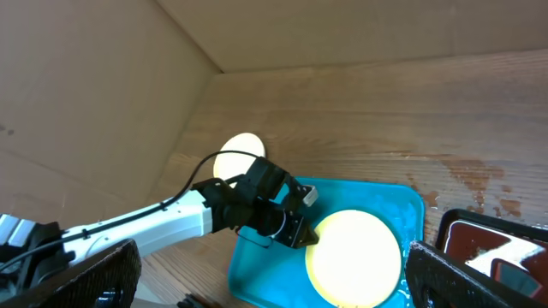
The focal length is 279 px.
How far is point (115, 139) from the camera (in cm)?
92.2
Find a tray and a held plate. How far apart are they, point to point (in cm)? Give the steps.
Tray: at (257, 274), depth ≈ 64.9 cm
Held plate: at (355, 249), depth ≈ 55.7 cm
Difference in the image plane ≈ 22.0 cm
Depth difference = 64.9 - 55.7 = 9.2 cm
Distance = √(difference in the image plane² + depth difference²) = √(22.0² + 9.2²) = 23.8 cm
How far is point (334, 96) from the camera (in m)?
0.78
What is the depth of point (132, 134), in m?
0.97
